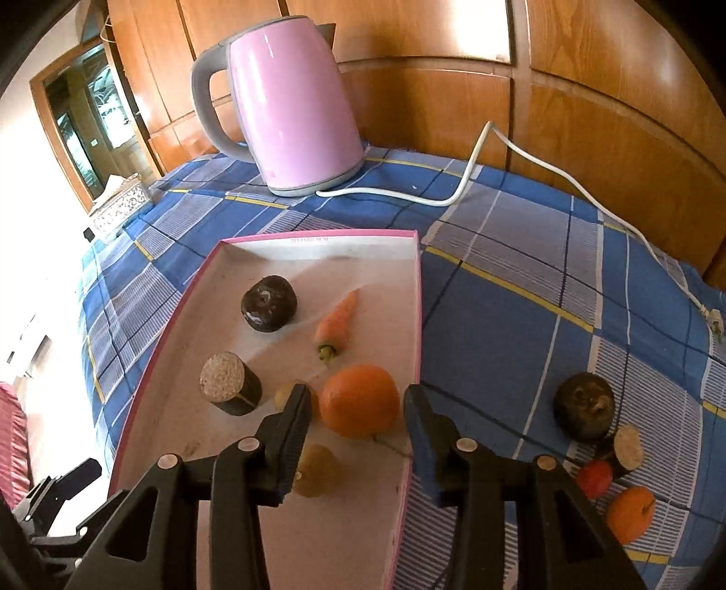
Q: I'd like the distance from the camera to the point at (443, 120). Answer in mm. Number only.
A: 314
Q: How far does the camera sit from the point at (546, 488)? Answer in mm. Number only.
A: 51
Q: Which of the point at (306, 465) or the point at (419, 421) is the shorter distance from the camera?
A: point at (419, 421)
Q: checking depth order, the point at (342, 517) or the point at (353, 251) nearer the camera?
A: point at (342, 517)
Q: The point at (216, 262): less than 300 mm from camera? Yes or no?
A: yes
